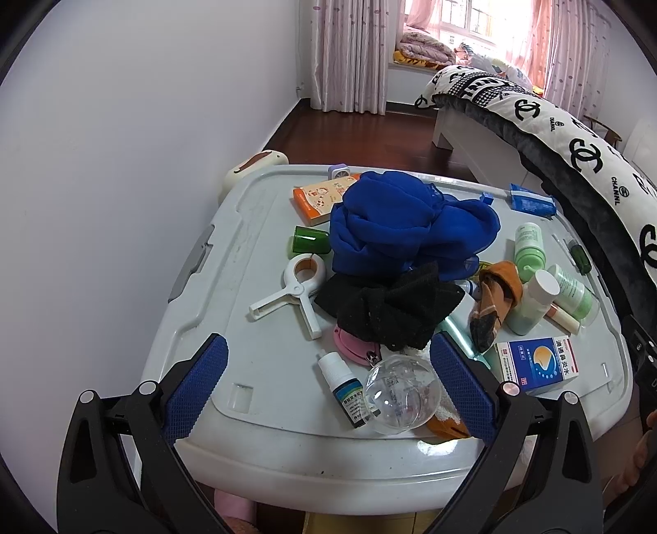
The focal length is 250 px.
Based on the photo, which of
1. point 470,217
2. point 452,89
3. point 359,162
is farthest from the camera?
point 359,162

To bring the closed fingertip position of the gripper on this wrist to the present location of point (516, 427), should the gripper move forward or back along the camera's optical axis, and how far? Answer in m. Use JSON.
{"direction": "back", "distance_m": 0.087}

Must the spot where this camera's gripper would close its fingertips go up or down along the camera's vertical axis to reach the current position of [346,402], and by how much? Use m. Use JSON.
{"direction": "down", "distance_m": 0.066}

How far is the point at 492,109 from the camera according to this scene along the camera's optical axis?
1.937 ft

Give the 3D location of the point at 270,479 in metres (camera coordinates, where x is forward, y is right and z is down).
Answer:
(0.141, -0.047, 0.164)

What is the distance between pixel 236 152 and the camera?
0.810 metres

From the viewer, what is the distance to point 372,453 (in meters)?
0.160

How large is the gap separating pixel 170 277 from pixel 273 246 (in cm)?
38.3

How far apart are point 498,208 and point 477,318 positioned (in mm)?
280

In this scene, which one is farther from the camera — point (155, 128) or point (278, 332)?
point (155, 128)

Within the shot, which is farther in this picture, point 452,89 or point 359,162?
point 359,162

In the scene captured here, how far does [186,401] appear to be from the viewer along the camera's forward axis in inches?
2.63

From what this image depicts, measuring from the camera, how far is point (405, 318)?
172 millimetres

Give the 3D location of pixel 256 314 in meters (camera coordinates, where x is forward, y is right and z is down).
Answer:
(0.232, -0.070, 0.044)

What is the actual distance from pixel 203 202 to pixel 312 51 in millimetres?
1573

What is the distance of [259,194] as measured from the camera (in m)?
0.370

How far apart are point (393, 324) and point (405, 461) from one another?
119mm

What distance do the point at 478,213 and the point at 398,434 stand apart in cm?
21.5

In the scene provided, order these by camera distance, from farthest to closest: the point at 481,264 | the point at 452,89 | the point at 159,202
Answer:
the point at 452,89 > the point at 159,202 > the point at 481,264

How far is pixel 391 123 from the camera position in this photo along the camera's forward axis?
65.63 inches

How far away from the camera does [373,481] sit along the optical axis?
143mm

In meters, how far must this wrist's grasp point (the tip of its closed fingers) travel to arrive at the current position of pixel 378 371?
0.063

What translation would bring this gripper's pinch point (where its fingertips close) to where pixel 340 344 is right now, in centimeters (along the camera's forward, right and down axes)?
(8.6, 0.9, 3.3)

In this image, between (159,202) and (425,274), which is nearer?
(425,274)

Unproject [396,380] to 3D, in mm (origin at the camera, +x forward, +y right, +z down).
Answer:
(164, 47, 81)

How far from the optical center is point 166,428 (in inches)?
2.07

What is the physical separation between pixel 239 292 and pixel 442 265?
20.7 cm
